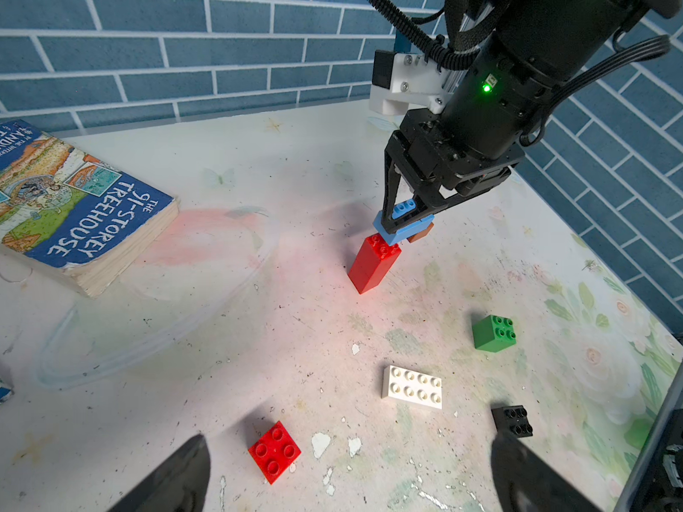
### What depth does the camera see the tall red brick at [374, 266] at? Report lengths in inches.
approximately 12.8 in

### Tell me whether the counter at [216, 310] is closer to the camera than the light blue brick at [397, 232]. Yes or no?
no

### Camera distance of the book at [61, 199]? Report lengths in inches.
approximately 12.1 in

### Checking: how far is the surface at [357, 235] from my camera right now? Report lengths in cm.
approximately 41.6 cm

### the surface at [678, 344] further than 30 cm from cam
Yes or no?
yes

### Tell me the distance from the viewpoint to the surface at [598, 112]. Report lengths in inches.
approximately 21.8 in

